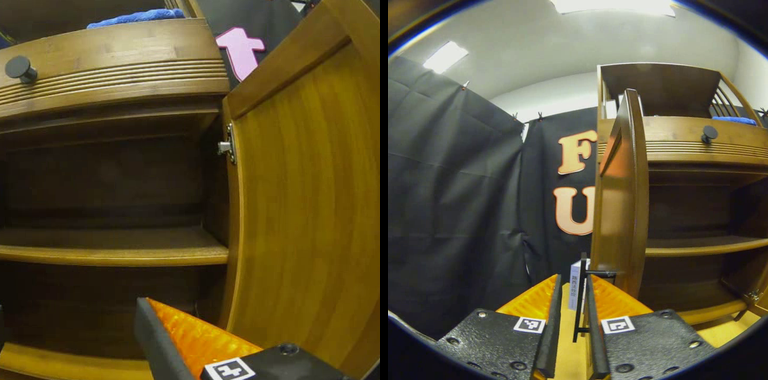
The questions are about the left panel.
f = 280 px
The round dark knob seen at (x=22, y=68) is at a depth of 29 cm.
The segment joining the wooden shoe cabinet seen at (x=68, y=78) and the blue cloth seen at (x=136, y=16) has a length of 18 cm.
The vector from the spot at pixel (x=127, y=82) to the spot at pixel (x=135, y=375) has a length of 60 cm.
From the camera's viewpoint, the closer of the wooden shoe cabinet seen at (x=68, y=78) and the spot at pixel (x=90, y=207) is the wooden shoe cabinet seen at (x=68, y=78).
The depth of the spot at pixel (x=127, y=82) is 33 cm.
The blue cloth seen at (x=136, y=16) has a depth from the camera of 37 cm.
The distance from the bare shelf seen at (x=76, y=246) to the round dark knob seen at (x=22, y=68) is 32 cm.
Checking the spot at pixel (x=284, y=142) against the bare shelf seen at (x=76, y=246), the farther from the camera turns out to be the bare shelf seen at (x=76, y=246).
